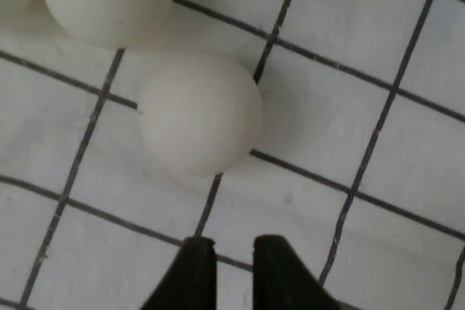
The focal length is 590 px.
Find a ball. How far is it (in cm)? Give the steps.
Pixel: (199, 108)
Edge pixels: (138, 114), (261, 114)
Size in the image = 261 - 138 = 123 px
True size ≈ 3.9 cm
Depth = focal length × true size / size in the image = 590 × 3.9 / 123 = 18.7 cm
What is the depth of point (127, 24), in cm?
17.6
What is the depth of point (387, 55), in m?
0.216
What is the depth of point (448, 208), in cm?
22.2
